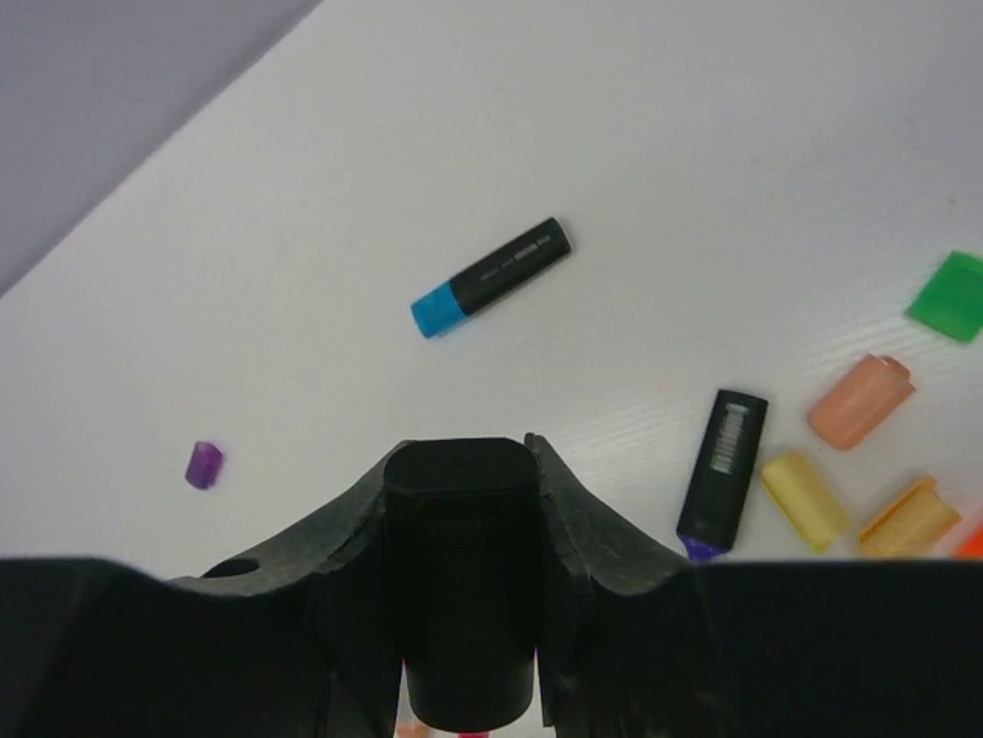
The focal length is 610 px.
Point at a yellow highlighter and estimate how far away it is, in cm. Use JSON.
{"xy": [796, 488], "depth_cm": 26.2}
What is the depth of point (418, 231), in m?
0.397
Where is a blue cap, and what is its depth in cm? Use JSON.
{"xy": [438, 314], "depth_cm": 36.6}
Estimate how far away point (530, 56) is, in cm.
36.5
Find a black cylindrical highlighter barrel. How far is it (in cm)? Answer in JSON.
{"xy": [541, 246], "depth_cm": 33.9}
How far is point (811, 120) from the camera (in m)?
0.287
